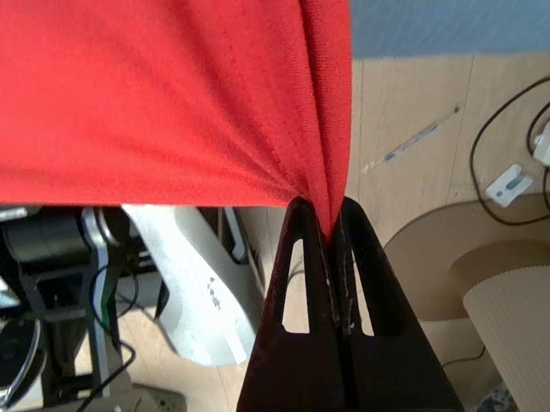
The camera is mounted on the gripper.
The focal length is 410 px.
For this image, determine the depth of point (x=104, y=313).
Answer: Estimated at 66.0 centimeters.
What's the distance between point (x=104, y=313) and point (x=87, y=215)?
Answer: I get 16.0 centimeters.
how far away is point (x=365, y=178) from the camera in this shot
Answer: Depth: 84.4 centimeters.
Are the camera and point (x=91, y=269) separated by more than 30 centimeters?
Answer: yes
